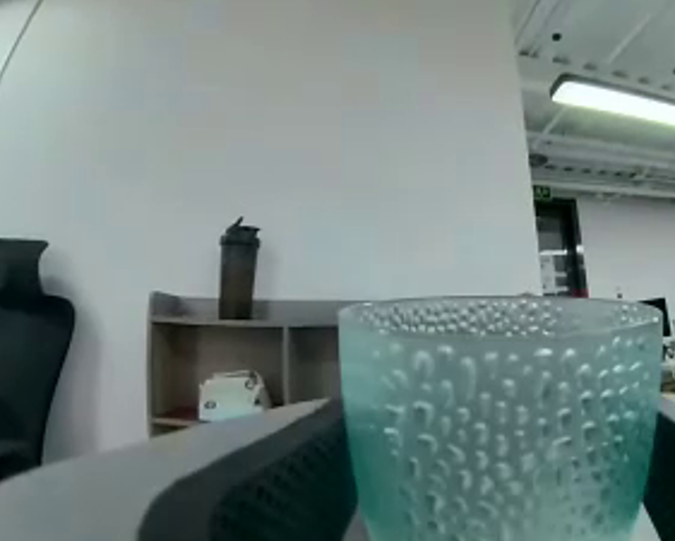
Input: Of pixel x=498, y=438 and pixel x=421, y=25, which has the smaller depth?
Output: pixel x=498, y=438
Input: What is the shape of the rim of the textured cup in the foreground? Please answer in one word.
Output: Round
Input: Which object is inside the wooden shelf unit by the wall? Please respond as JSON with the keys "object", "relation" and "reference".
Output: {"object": "white bag-like item", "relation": "in", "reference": "wooden shelf unit"}
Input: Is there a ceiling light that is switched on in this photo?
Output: Yes, there is.
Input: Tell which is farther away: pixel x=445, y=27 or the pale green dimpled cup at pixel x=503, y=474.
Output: pixel x=445, y=27
